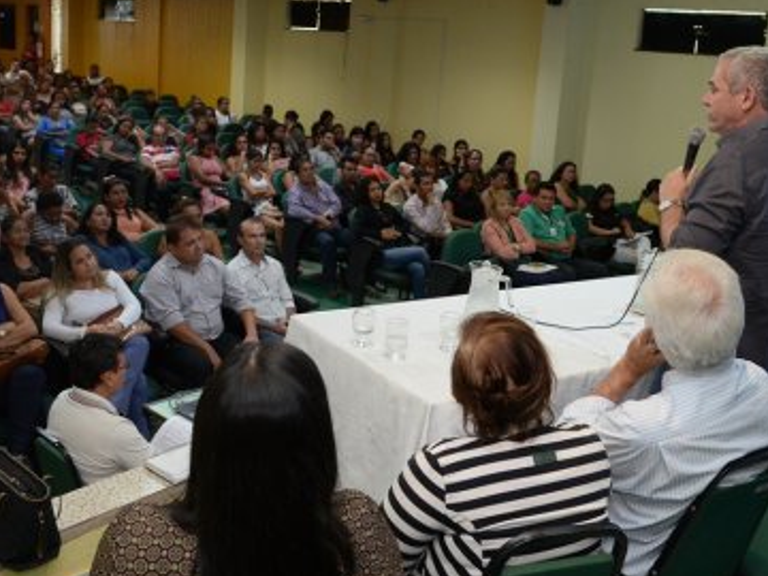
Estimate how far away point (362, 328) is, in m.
2.654
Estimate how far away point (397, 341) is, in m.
2.590
